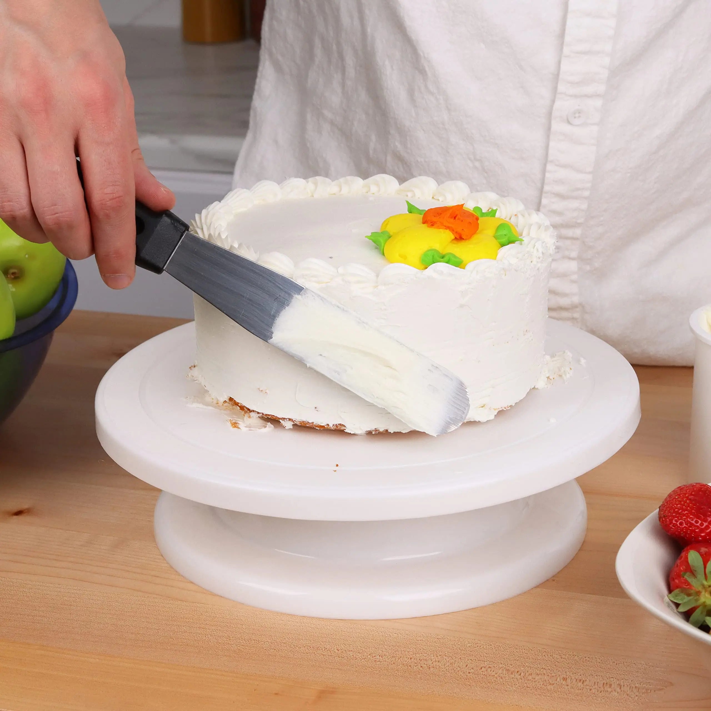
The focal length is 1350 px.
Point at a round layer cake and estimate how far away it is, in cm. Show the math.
Pixel: (390, 286)
Edges: (197, 300), (546, 280)
Span in the image = sqrt((546 - 197)^2 + (300 - 280)^2) = 350 px
Physical span ≈ 17.8 cm
Depth = focal length * physical span / span in the image = 1350 * 17.8 / 350 = 68.7 cm
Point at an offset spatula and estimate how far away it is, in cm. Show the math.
Pixel: (304, 325)
Edges: (80, 172), (463, 419)
Span in the image = sqrt((463 - 80)^2 + (419 - 172)^2) = 456 px
Physical span ≈ 21.9 cm
Depth = focal length * physical span / span in the image = 1350 * 21.9 / 456 = 64.8 cm
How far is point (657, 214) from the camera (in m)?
0.943
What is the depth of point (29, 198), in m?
0.603
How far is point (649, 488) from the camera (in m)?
0.769
